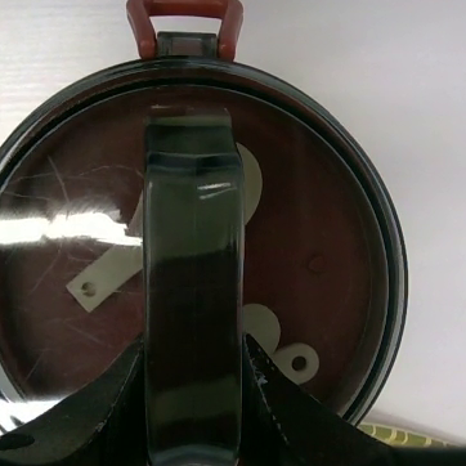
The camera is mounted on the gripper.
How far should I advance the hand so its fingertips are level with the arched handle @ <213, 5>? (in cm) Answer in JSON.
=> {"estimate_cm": 8.6}
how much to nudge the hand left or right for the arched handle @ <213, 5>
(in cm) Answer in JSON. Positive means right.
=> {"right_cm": 0.6}
